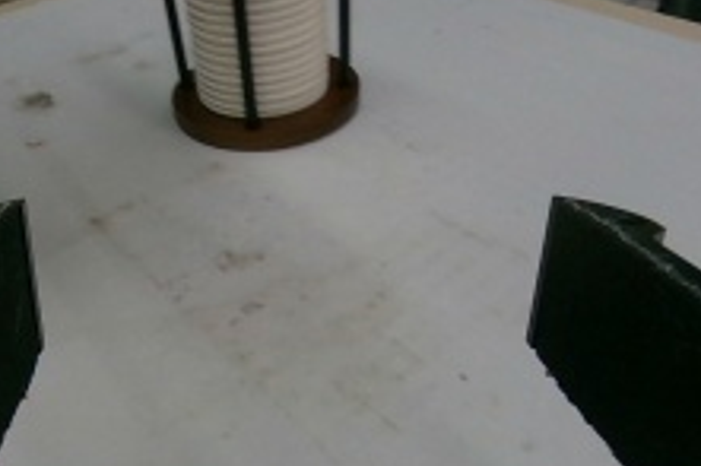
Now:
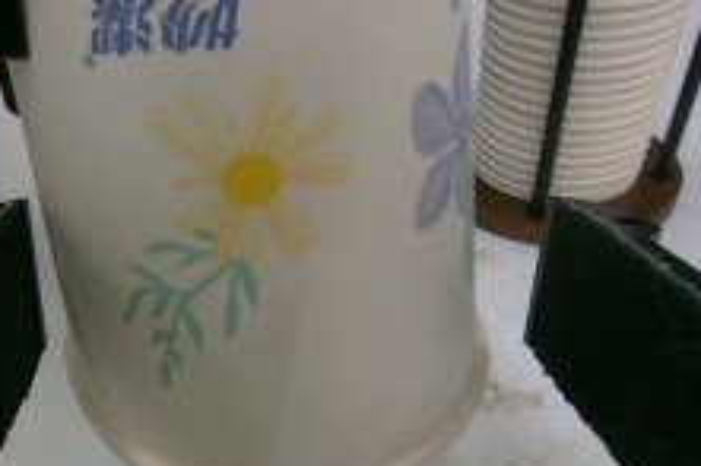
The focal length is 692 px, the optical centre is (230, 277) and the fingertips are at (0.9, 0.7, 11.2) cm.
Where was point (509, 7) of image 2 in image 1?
out of view
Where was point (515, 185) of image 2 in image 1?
[229, 106]
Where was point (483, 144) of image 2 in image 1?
[200, 76]
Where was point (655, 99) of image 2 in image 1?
[318, 21]
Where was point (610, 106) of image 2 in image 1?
[283, 29]
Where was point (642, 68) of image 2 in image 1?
out of view
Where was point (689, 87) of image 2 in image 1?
[344, 11]
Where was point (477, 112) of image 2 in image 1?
[192, 53]
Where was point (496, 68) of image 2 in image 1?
[194, 11]
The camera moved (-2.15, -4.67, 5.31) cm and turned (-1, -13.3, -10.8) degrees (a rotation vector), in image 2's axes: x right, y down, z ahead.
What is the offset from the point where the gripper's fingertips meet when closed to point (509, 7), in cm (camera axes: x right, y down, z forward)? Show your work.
Match in image 1: out of view, so can't triangulate
Depth by eye ~ 26.0 cm
Right of the camera = (x - centre x) * depth / focal length = (509 - 230) * 26.0 / 692 = 10.5 cm
Down from the camera = (y - centre y) * depth / focal length = (7 - 277) * 26.0 / 692 = -10.1 cm
From the fingertips = (right, down, depth) - fingertips = (10.5, -10.1, 26.0) - (0.9, 0.7, 11.2) = (9.6, -10.8, 14.8) cm
If I closed now, would that point be between the fingertips? no
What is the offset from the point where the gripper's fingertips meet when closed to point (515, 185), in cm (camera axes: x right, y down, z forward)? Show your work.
Match in image 1: (229, 106)
Lens distortion: small
With the camera's turn undone = (229, 106) rotated by (1, 13.3, 10.8) degrees = (427, 106)
Shift in x = 427 - 515 = -88 px
Pixels from centre = 427 - 230 = 197 px
Depth = (focal length * move right - pixels from centre * move ahead) / shift = (692 * (-2.15) - 197 * 5.31) / (-88) = (-1487.8 - 1046.07) / (-88) = -2533.87 / (-88) = 28.8 cm
Right of the camera = (x - centre x) * depth / focal length = (515 - 230) * 28.8 / 692 = 11.9 cm
Down from the camera = (y - centre y) * depth / focal length = (185 - 277) * 28.8 / 692 = -3.8 cm
From the fingertips = (right, down, depth) - fingertips = (11.9, -3.8, 28.8) - (0.9, 0.7, 11.2) = (11.0, -4.5, 17.6) cm
If I closed now, would that point be between the fingertips? no
